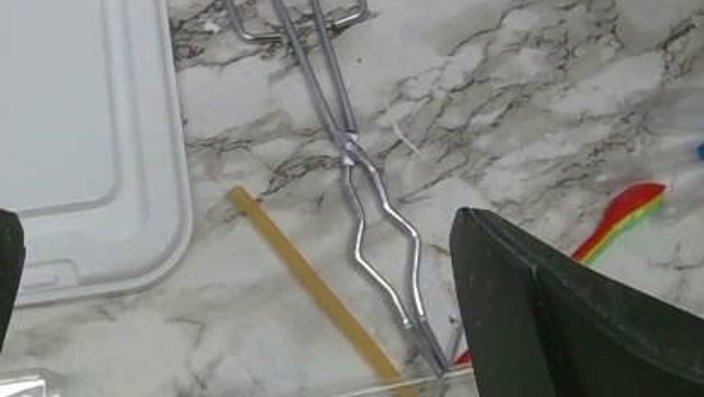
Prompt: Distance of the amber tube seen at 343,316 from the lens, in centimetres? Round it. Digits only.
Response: 35

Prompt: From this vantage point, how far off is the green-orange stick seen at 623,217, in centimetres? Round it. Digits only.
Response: 39

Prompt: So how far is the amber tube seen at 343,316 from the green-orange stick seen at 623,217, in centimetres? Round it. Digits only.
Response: 15

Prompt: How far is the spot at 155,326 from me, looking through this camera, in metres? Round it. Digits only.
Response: 0.34

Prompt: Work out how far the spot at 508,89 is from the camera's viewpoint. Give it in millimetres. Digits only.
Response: 406

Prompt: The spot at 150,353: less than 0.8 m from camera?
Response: Yes

